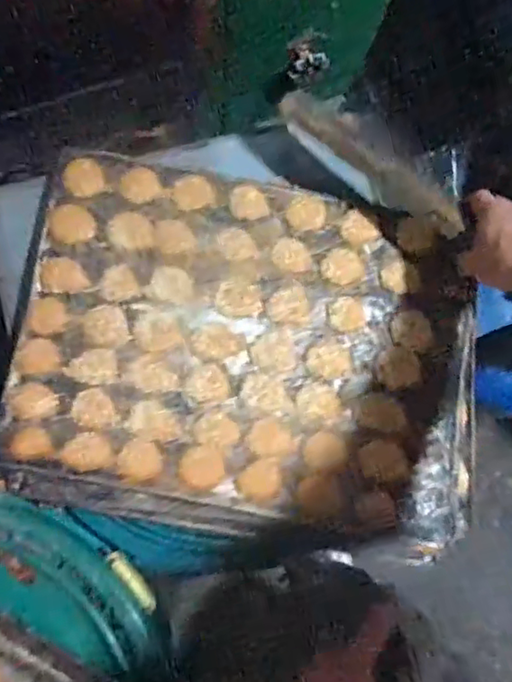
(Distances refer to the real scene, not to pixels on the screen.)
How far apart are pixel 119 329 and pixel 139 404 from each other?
0.260 feet

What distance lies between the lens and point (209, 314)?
600 millimetres

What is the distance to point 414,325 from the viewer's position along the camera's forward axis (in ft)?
2.000

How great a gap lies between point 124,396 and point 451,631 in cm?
36.5

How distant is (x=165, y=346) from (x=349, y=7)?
0.364 metres

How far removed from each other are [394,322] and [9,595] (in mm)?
438

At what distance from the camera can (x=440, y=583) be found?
0.550 m

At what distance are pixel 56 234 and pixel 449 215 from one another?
0.390 metres

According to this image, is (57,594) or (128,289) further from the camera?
(128,289)

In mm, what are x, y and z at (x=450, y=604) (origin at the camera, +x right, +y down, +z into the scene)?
(174, 237, 543)

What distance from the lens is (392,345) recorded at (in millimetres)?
609

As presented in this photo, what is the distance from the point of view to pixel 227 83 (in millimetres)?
593

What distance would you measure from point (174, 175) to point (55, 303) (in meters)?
0.180

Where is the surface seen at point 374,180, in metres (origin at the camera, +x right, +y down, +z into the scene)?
(0.120, -0.163, 0.606)

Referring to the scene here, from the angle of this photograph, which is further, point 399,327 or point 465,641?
point 399,327

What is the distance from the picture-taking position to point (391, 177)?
1.967 ft

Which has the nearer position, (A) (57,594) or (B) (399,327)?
(A) (57,594)

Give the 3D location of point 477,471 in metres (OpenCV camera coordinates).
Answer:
(0.215, 0.127, 0.587)

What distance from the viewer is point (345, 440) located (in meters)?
0.586

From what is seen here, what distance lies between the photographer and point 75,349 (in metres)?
0.582

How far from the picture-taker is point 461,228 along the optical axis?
58.8 centimetres
